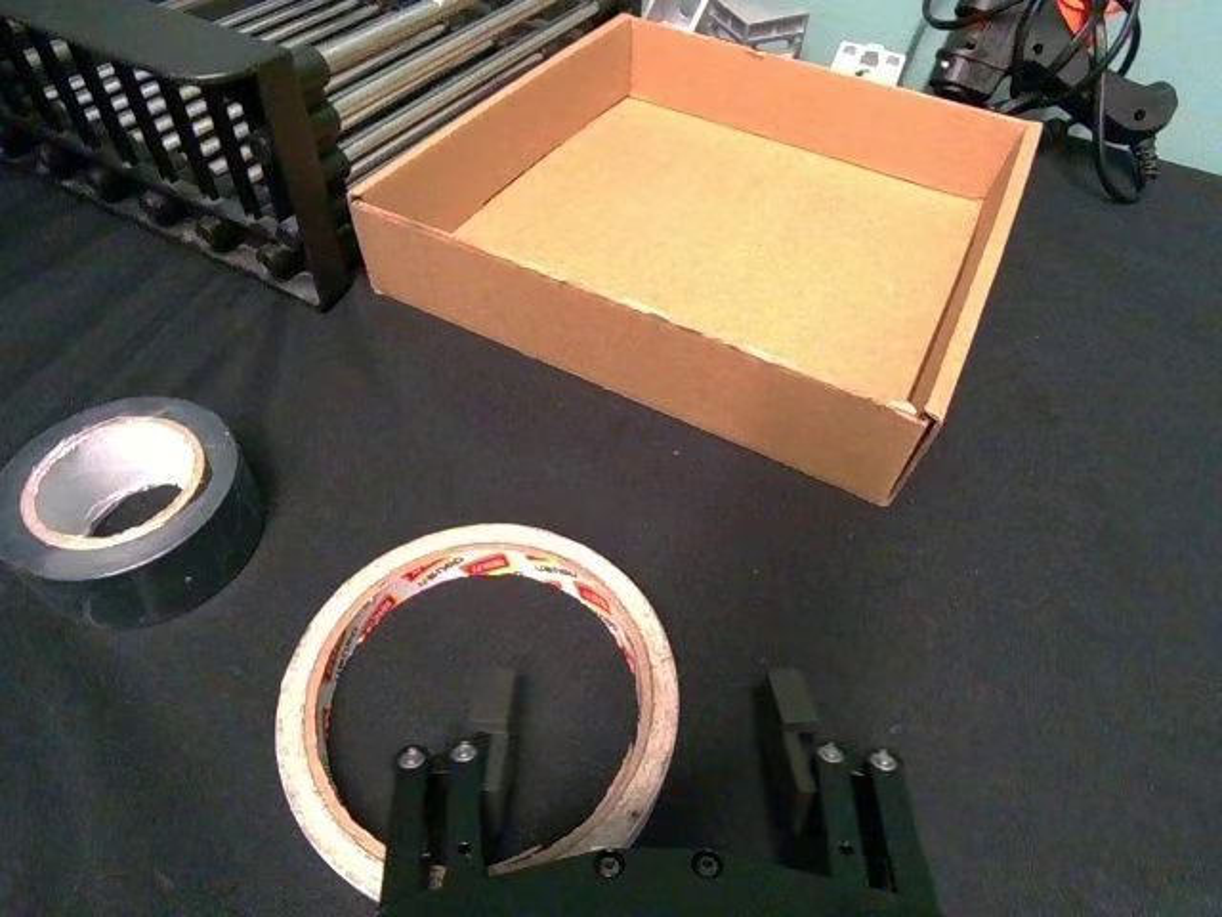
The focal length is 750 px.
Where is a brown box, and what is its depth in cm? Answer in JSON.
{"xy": [749, 239], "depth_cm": 31.1}
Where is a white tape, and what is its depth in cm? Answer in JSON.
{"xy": [440, 558], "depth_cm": 20.4}
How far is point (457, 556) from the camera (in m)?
0.20
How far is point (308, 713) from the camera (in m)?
0.17
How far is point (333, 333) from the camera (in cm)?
26.7
